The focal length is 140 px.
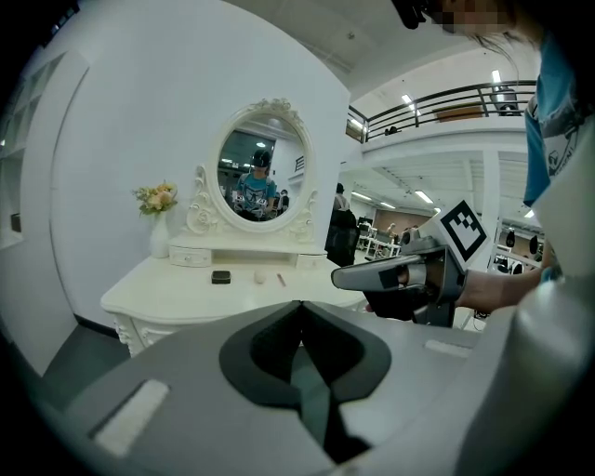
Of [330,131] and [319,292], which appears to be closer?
[319,292]

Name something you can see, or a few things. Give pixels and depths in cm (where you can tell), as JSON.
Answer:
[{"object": "compact", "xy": [220, 276], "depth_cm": 43.8}, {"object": "oval mirror", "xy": [262, 173]}]

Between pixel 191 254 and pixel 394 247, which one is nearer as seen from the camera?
pixel 191 254

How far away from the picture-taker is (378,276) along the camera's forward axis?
128 mm

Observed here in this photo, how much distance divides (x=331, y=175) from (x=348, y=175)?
3484 millimetres

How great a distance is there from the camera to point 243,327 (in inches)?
2.57

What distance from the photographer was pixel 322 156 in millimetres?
756

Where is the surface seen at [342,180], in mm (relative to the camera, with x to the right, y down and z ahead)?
(1262, -1599, 3862)

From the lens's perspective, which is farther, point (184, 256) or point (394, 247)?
point (394, 247)

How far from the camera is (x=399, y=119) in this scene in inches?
81.74

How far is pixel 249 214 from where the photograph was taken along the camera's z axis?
2.243ft

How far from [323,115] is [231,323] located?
40.38 inches

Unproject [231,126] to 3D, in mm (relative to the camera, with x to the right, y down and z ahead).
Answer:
(-314, -506, 521)

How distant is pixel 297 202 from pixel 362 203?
14.226 feet

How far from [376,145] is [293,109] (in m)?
2.625

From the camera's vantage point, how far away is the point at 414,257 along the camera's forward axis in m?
0.123

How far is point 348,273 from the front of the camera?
0.141 metres

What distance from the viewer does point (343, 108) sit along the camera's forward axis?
769 millimetres
